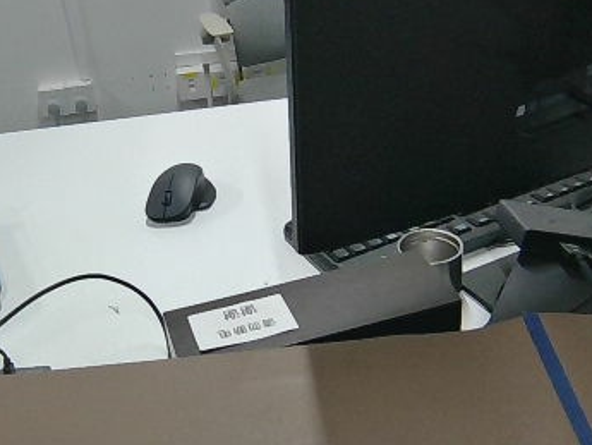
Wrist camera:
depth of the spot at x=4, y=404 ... 0.512 m
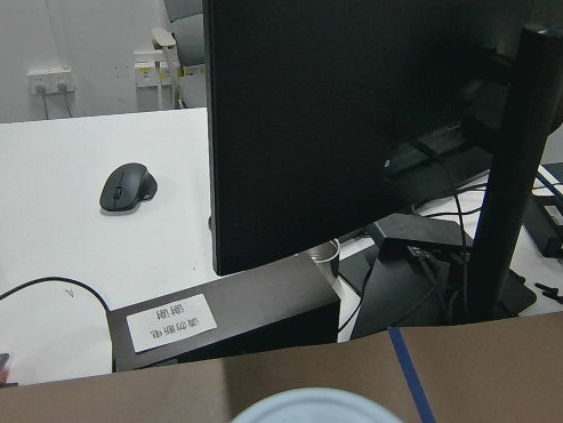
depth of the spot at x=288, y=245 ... 0.496 m
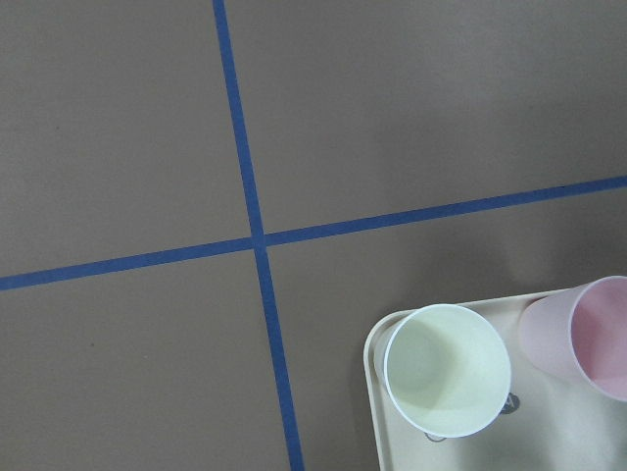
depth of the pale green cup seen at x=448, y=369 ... 0.351 m
